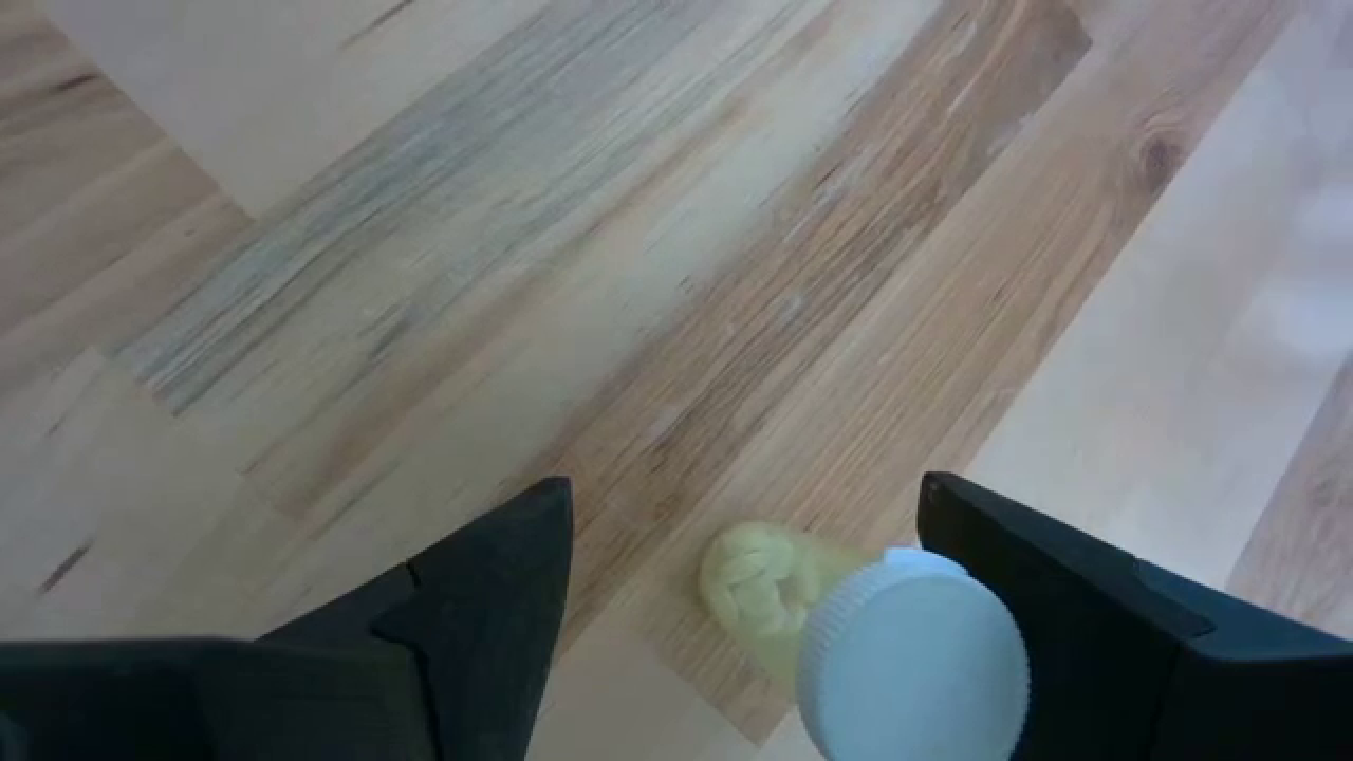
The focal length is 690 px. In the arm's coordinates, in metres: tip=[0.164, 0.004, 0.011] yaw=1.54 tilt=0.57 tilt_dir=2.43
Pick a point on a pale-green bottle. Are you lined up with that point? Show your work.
Pale-green bottle: at (899, 647)
Spot straight below the gripper: (689, 496)
Gap right in the picture ≈ -0.008 m (measured parallel to the ground, though from here the point appears right of the landing spot)
Gap up in the picture ≈ -0.008 m
Picture right, in the arm's axes = (cos(yaw), sin(yaw)) = (cos(1.54), sin(1.54)) = (0.031, 1.000)
Picture up, in the arm's axes = (-sin(yaw), cos(yaw)) = (-1.000, 0.031)
Move = gap right * picture right + gap up * picture up = -0.008 * (0.031, 1.000) + (-0.008) * (-1.000, 0.031) = (0.008, -0.008) m
Goal = tip + move = (0.164, 0.004) + (0.008, -0.008) = (0.172, -0.004) m
Length of the move = sqrt(0.008^2 + (-0.008)^2) = 0.011 m
Lined up (within 0.02 m)? 0.011 < 0.02, so yes
